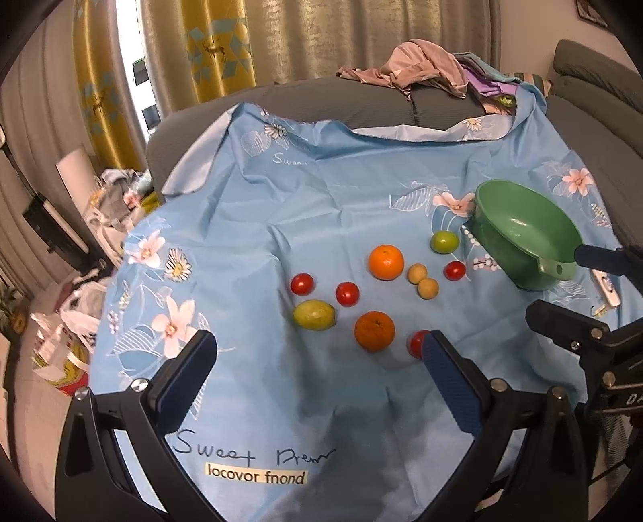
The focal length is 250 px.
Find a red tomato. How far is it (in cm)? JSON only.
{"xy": [347, 292], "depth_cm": 27.9}
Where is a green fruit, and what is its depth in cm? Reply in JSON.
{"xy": [313, 314], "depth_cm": 25.3}
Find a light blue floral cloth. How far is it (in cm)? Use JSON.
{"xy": [302, 425], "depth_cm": 17.0}
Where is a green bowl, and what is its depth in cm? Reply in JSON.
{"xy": [523, 231], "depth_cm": 33.3}
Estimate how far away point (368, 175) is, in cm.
50.0
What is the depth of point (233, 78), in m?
0.73
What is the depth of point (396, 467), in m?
0.15
